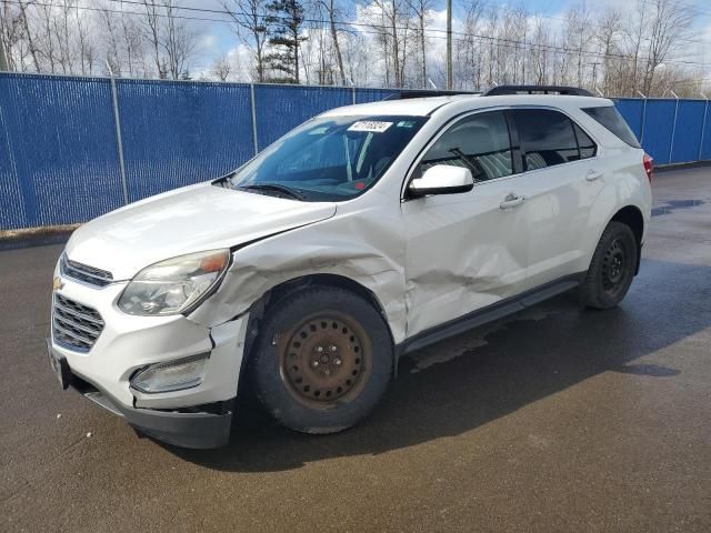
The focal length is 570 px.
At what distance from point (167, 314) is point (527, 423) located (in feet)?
7.01

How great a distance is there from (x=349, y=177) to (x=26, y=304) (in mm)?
4200

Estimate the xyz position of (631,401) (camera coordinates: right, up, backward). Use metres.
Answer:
(1.75, -0.86, -3.61)

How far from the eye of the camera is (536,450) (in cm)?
307

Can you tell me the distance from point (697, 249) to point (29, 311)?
8410 millimetres

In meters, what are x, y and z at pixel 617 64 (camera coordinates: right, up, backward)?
(17.41, 13.42, -37.81)

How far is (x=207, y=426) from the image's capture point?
276 cm

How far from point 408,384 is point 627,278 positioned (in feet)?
8.90

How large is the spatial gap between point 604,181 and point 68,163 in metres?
9.42

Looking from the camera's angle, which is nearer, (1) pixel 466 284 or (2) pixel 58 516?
(2) pixel 58 516

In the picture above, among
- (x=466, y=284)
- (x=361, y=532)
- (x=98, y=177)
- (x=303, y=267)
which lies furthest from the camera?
(x=98, y=177)

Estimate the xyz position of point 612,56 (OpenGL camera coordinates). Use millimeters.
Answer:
(16957, 13880, -37469)

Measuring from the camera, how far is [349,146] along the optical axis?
3902 mm

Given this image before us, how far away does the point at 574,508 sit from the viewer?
8.49 ft

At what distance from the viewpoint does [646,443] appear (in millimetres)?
3117

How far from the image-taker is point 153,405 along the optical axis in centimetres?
271

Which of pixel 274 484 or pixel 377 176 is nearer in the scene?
pixel 274 484

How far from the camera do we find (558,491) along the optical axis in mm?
2711

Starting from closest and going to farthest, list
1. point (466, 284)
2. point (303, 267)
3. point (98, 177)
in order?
point (303, 267) → point (466, 284) → point (98, 177)

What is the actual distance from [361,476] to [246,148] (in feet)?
34.3

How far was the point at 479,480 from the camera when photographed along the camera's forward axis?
282 cm

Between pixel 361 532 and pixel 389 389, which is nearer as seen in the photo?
pixel 361 532

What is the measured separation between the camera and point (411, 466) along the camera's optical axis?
2938 mm
